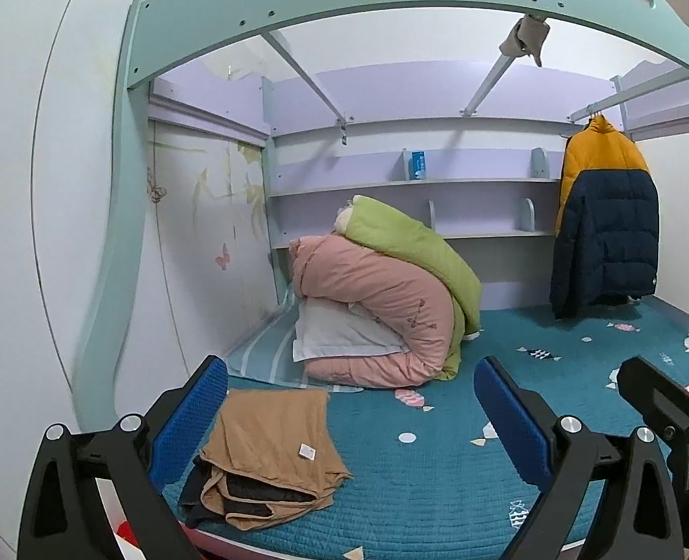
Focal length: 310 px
the pink duvet camera depth:
82.4 cm
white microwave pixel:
White microwave not found
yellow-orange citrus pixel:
Yellow-orange citrus not found
teal quilted cover (x, y):
451,476
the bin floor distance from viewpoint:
Not found
green duvet visible:
True
the point at 219,297 distance from viewpoint:
97.8 cm
